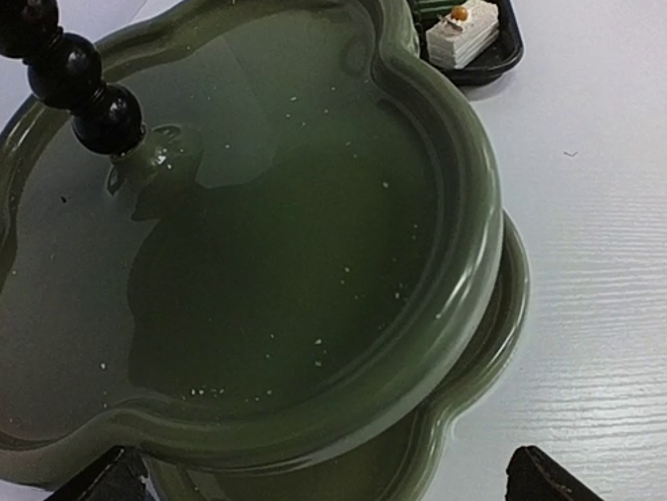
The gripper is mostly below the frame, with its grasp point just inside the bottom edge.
Q1. Tell me whether the jaws would still fall short of the stand at (246, 234) once pushed 14 cm along their axis.
A1. No.

Q2. How far do the fingertips need to slide left or right to match up with the stand at (246, 234)? [cm]
A2. 2.3 cm to the left.

Q3. Relative to the claw's center line in the wrist camera, how far up or down is the stand at (246, 234)? [cm]
A3. 3.2 cm up.

